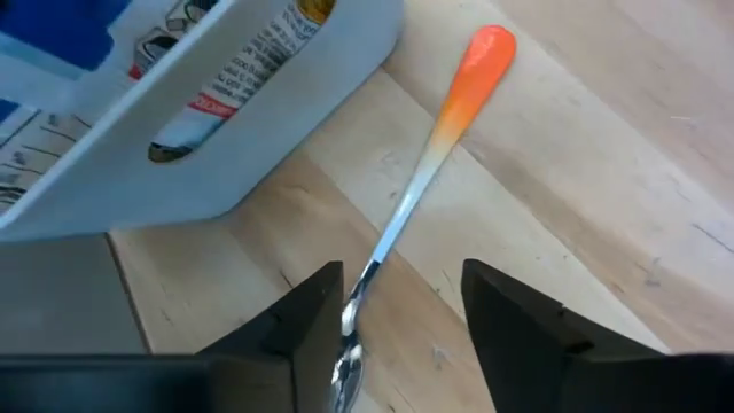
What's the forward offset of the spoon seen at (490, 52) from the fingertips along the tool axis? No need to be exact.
5 centimetres
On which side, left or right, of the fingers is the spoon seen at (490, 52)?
right
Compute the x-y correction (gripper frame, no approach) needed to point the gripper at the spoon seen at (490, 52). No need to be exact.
3 centimetres right / 6 centimetres up
